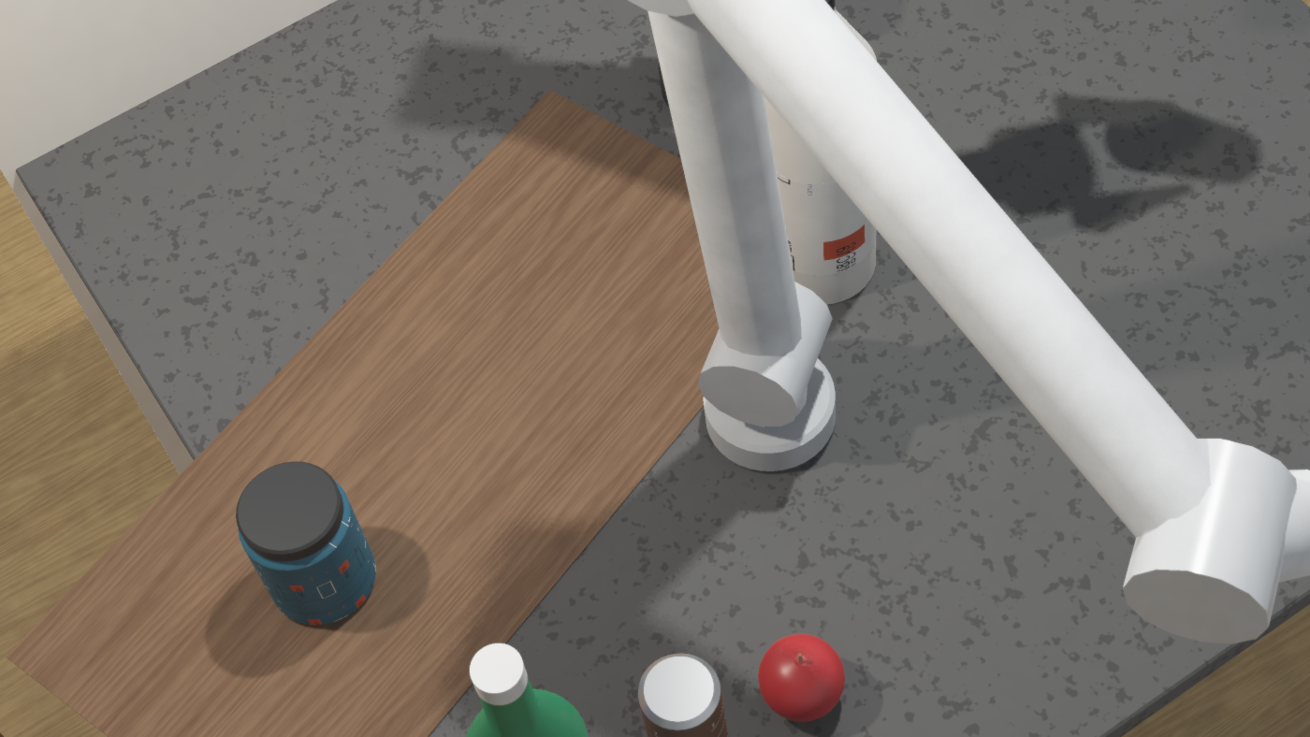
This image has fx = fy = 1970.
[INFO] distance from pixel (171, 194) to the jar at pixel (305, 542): 0.46 metres
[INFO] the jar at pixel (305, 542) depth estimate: 1.37 metres
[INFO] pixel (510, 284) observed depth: 1.61 metres
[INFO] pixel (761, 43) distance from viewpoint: 1.06 metres
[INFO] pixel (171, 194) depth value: 1.70 metres
